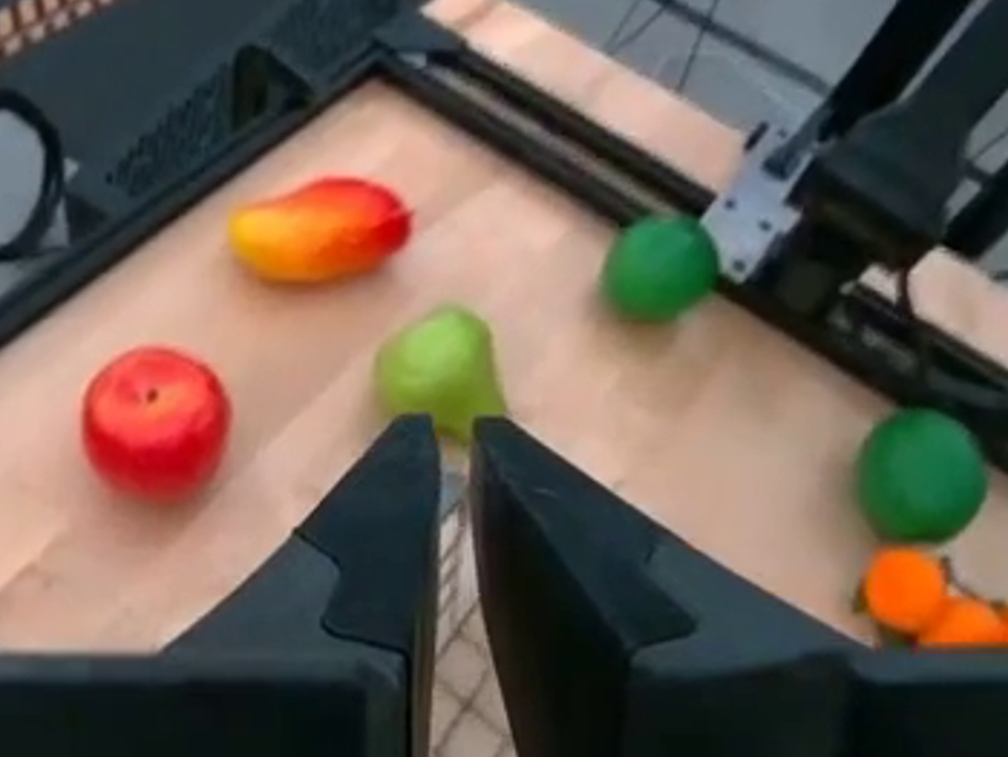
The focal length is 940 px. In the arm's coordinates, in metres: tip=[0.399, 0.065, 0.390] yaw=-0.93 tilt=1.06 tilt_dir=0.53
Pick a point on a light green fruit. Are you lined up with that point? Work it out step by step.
Light green fruit: pixel (433, 369)
Spot straight below the gripper: below the image
Offset right in the image ~ 0.085 m
Offset up in the image ~ 0.251 m
Image right, in the arm's axes = (cos(yaw), sin(yaw)) = (cos(-0.93), sin(-0.93)) = (0.598, -0.802)
Image up, in the arm's axes = (-sin(yaw), cos(yaw)) = (0.802, 0.598)
Move = offset right * image right + offset up * image up = 0.085 * (0.598, -0.802) + 0.251 * (0.802, 0.598) = (0.252, 0.082) m
Goal = tip + move = (0.399, 0.065) + (0.252, 0.082) = (0.651, 0.147) m
Length of the move = sqrt(0.252**2 + 0.082**2) = 0.265 m
Lined up (within 0.02 m)? 0.265 >= 0.02, so no
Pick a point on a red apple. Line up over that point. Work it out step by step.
Red apple: pixel (156, 410)
Spot straight below the gripper: below the image
Offset right in the image ~ -0.062 m
Offset up in the image ~ 0.202 m
Image right, in the arm's axes = (cos(yaw), sin(yaw)) = (cos(-0.93), sin(-0.93)) = (0.598, -0.802)
Image up, in the arm's axes = (-sin(yaw), cos(yaw)) = (0.802, 0.598)
Move = offset right * image right + offset up * image up = -0.062 * (0.598, -0.802) + 0.202 * (0.802, 0.598) = (0.125, 0.171) m
Goal = tip + move = (0.399, 0.065) + (0.125, 0.171) = (0.524, 0.236) m
Length of the move = sqrt(0.125**2 + 0.171**2) = 0.212 m
Already lined up (within 0.02 m)? 0.212 >= 0.02, so no
